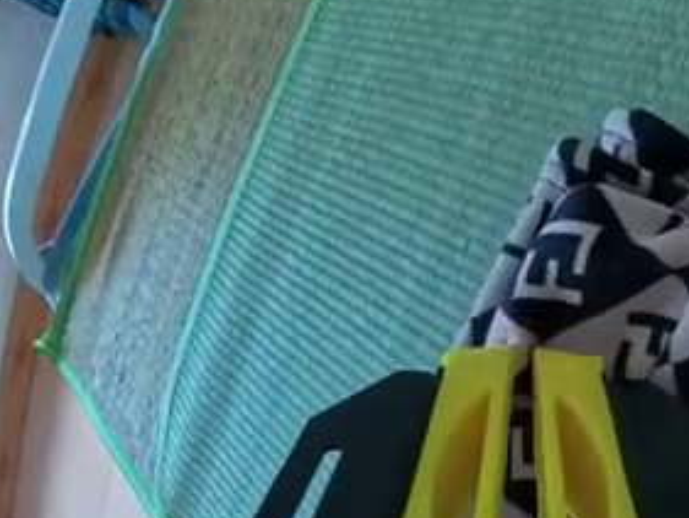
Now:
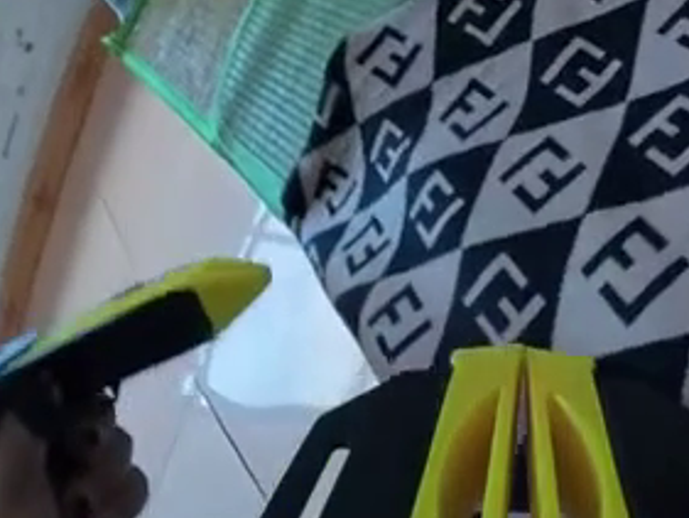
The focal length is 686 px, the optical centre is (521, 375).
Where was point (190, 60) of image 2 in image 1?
[125, 406]
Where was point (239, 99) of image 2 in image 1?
[183, 486]
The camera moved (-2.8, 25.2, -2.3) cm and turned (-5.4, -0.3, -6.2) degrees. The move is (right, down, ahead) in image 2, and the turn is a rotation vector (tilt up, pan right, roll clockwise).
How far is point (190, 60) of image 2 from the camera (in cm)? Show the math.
Same point in image 1: (125, 406)
Lens distortion: too large to triangulate
Depth by eye ≈ 63.0 cm
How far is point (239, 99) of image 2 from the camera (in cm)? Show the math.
Same point in image 1: (183, 486)
Lens distortion: too large to triangulate
Depth by eye ≈ 55.4 cm
